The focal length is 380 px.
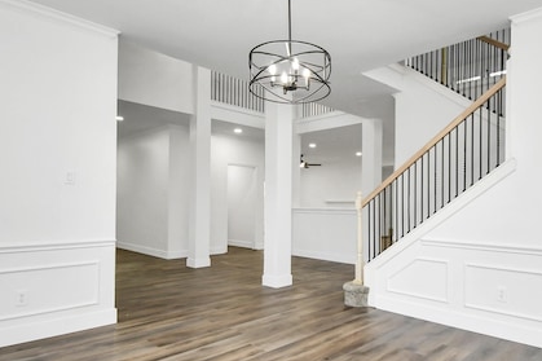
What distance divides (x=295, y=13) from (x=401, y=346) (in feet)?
9.80

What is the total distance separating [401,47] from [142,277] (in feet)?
16.2

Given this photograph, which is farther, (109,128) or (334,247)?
(334,247)

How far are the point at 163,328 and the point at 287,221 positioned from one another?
2284 mm

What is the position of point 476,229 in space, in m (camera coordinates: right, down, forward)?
(1.92, 0.46, 3.34)

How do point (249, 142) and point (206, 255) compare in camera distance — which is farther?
point (249, 142)

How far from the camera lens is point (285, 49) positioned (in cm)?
429

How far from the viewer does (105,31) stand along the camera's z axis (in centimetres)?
393

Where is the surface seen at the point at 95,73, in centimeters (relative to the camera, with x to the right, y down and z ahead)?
(-161, -100, 390)

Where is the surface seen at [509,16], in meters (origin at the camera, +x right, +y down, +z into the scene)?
(2.10, -1.45, 3.19)

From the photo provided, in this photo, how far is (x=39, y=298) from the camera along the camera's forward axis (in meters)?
3.55

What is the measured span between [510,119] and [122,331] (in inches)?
157

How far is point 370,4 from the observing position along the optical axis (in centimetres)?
321

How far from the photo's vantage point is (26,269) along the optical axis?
3504 millimetres

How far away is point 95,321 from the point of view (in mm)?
3784

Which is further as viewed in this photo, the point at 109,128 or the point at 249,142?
the point at 249,142

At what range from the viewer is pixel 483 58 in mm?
5682

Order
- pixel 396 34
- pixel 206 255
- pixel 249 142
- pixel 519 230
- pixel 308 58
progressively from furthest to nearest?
pixel 249 142 > pixel 206 255 > pixel 308 58 > pixel 396 34 > pixel 519 230

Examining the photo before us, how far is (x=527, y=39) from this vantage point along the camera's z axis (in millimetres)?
3158

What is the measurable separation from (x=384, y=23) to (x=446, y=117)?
2.17 m

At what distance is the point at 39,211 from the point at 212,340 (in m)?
1.86

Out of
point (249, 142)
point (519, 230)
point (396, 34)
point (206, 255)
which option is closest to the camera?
point (519, 230)

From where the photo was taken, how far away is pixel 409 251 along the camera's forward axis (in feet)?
12.7
